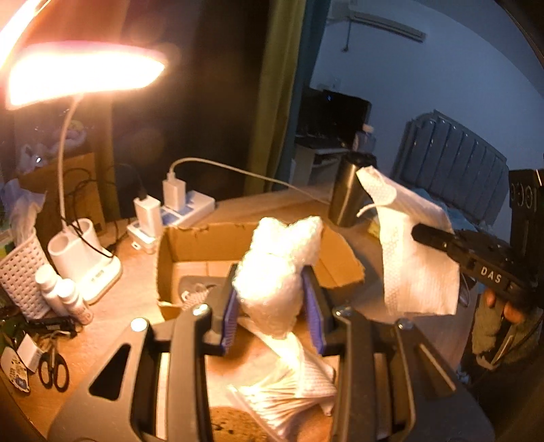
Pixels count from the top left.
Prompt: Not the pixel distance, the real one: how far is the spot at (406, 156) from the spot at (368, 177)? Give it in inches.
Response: Around 79.9 inches.

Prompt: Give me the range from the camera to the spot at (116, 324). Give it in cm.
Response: Around 18.7 centimeters.

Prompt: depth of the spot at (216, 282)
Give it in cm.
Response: That's 27.6 centimeters.

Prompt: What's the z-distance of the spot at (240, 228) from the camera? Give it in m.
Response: I'd say 0.300 meters.

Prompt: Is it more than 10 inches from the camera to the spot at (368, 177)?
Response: Nope

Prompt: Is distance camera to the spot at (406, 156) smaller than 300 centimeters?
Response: Yep

